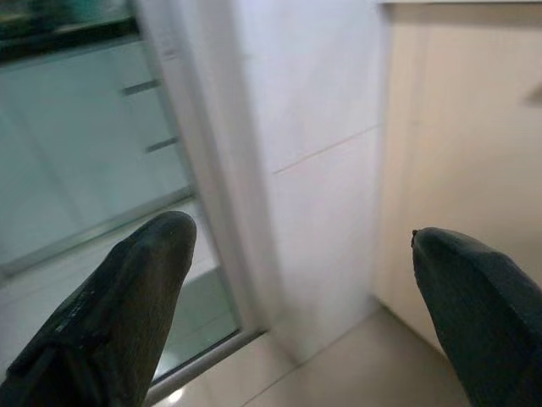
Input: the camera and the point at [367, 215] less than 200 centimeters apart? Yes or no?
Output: yes
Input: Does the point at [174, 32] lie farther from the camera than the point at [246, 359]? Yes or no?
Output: no
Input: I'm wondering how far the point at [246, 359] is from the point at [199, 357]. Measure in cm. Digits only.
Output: 12.3
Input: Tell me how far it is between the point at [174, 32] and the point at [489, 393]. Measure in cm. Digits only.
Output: 53.5
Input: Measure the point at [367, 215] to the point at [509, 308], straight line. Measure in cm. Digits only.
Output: 72.6
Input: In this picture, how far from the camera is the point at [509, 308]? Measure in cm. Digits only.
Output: 6.2
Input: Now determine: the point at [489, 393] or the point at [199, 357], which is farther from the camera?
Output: point at [199, 357]
